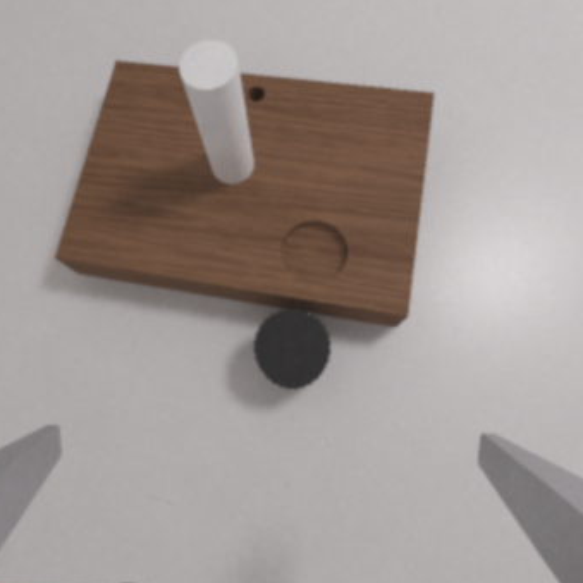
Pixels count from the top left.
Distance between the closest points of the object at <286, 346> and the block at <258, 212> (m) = 0.004
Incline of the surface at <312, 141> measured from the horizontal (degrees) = 0
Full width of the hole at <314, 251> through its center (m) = 0.028
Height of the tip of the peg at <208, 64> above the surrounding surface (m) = 0.062
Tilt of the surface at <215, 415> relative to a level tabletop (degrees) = 0
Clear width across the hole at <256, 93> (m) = 0.008
